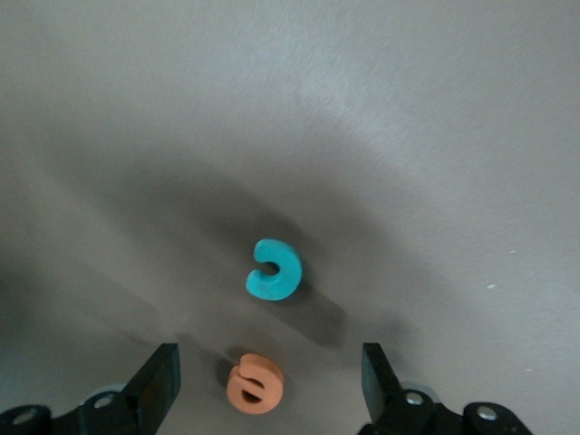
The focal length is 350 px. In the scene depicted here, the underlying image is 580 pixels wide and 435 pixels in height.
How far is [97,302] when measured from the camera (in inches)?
6.24

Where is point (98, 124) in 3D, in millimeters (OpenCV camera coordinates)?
(-79, -39, 141)

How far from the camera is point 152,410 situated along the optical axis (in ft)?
0.41

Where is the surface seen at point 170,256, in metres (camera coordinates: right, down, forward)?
(-0.053, 0.015, 0.153)

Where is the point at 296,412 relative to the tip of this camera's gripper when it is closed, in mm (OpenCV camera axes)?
(12, 31, 5)

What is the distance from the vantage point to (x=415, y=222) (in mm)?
148

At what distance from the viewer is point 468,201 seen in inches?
5.73

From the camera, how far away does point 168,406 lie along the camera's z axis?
0.14m

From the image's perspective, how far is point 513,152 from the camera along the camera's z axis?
14.1 cm

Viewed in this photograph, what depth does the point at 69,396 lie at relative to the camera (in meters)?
0.17

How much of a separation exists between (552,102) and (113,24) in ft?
0.56

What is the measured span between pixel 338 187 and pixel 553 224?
0.09 m

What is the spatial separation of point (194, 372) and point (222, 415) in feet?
0.09

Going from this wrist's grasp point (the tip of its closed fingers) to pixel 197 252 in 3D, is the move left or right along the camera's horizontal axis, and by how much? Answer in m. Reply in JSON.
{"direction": "left", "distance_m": 0.031}

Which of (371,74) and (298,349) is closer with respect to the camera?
(371,74)

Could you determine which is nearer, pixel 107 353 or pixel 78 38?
pixel 78 38

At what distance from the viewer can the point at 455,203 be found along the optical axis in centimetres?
14.6

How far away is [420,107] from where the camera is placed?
138mm

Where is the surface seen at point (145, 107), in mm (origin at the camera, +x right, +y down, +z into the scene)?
(-59, -46, 139)

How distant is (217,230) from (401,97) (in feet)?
0.30

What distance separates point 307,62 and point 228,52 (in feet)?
0.10

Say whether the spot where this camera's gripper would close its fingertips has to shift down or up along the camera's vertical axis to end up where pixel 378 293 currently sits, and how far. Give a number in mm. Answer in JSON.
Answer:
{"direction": "up", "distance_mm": 31}

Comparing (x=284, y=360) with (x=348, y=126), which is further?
(x=284, y=360)

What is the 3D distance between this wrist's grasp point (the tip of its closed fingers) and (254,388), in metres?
0.02

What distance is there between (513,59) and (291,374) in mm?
162
